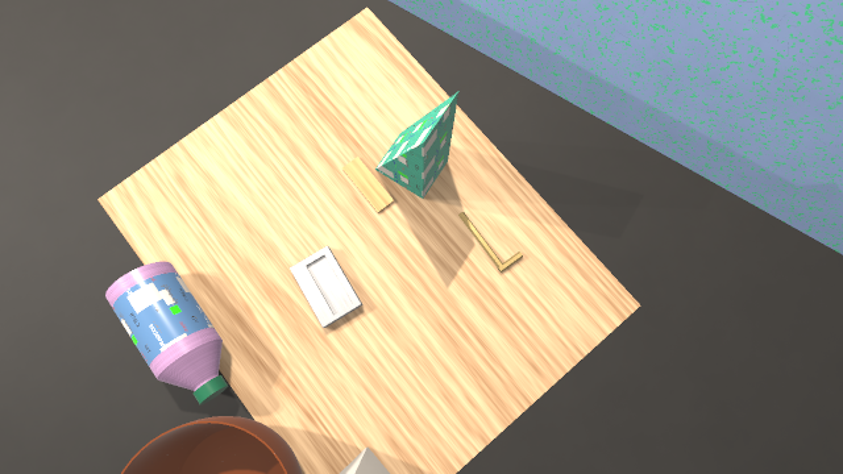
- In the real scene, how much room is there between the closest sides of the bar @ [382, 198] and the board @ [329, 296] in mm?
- 69mm
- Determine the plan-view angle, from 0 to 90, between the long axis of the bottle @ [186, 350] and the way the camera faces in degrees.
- 38°
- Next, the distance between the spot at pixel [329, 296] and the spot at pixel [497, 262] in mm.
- 192mm
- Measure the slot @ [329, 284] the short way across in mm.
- 24mm
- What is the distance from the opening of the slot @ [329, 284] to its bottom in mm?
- 5mm
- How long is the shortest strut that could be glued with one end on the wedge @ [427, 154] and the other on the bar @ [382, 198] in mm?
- 6mm
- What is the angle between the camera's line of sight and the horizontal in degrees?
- 78°
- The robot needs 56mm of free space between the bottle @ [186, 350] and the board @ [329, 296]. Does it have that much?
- yep
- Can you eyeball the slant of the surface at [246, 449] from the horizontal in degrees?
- 0°
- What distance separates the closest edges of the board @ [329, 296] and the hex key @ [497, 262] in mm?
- 147mm
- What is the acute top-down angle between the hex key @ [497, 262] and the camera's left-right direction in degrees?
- 55°
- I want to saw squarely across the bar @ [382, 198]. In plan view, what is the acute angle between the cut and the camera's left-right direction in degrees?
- 39°
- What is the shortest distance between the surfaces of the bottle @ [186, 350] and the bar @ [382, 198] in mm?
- 214mm
